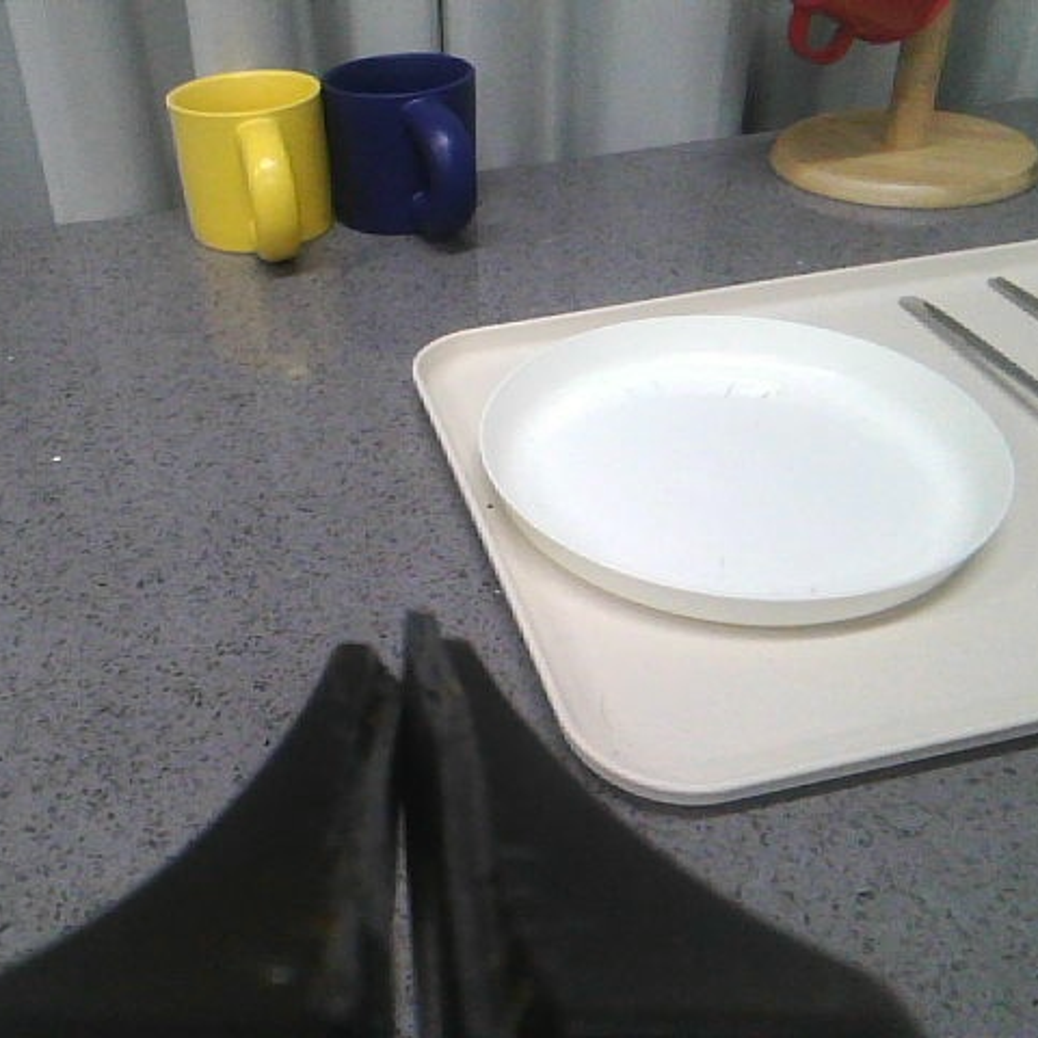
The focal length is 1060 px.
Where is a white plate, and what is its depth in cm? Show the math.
Pixel: (734, 470)
Opposite edges: (487, 470), (1013, 470)
Size in pixels = 1013 − 487 = 526 px
Real size ≈ 18.3 cm
Distance from the camera = focal length × real size / size in pixels = 1060 × 18.3 / 526 = 36.9 cm
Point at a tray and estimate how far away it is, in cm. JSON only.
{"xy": [690, 712], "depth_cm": 31.4}
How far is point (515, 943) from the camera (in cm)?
6.4
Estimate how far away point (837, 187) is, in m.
0.619
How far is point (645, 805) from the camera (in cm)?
29.0
